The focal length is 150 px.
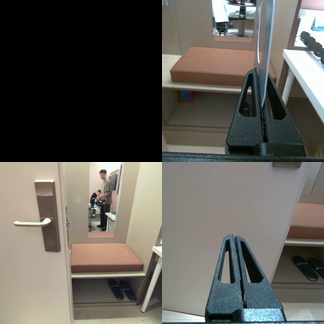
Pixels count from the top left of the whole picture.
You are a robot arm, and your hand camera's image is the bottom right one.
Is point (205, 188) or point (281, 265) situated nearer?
point (205, 188)

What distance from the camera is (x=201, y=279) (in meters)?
0.672

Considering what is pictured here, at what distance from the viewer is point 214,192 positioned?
0.460m

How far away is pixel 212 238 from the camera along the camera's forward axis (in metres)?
0.550

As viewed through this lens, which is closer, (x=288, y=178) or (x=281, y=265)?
(x=288, y=178)

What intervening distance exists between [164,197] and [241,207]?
0.861 feet

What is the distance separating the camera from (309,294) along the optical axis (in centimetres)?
115.6

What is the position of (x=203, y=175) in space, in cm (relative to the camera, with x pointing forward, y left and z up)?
(43.1, 11.9, 20.4)

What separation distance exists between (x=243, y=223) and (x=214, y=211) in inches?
4.44

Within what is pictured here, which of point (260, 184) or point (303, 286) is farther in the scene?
point (303, 286)

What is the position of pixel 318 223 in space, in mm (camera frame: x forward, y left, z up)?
(979, -461, 119)

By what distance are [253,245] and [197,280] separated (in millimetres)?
326

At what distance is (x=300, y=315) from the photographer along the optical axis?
1.004 meters

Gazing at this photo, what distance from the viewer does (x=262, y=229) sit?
537 millimetres

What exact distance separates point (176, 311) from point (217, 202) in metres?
0.722

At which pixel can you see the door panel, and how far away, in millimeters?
(177, 218), 499 millimeters

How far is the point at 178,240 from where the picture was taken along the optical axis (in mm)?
550

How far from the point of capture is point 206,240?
0.553 meters
